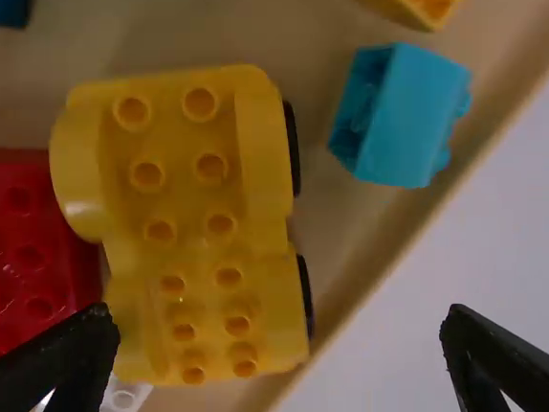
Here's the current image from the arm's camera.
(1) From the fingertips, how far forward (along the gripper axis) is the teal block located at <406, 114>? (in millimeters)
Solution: About 16 millimeters.
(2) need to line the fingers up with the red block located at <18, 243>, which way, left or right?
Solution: Left.
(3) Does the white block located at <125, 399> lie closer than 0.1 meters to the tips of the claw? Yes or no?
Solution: Yes.
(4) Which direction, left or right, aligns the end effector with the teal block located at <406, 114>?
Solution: Right.
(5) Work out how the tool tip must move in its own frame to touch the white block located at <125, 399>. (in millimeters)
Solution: 56 millimeters to the left / 57 millimeters down / 19 millimeters forward.
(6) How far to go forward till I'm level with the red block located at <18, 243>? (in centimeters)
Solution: About 1.5 centimeters.
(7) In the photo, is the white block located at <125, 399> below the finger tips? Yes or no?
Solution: Yes.
